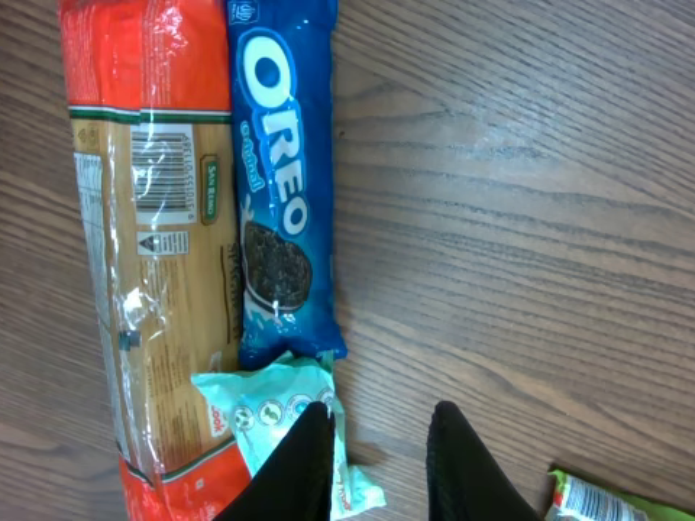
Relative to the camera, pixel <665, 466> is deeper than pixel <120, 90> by 86 mm.
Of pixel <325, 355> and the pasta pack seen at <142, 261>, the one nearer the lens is the pasta pack seen at <142, 261>.
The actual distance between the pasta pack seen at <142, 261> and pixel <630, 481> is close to 319 mm.
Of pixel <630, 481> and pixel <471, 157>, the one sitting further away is pixel <630, 481>.
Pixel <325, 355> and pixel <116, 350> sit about 101 mm from each other.
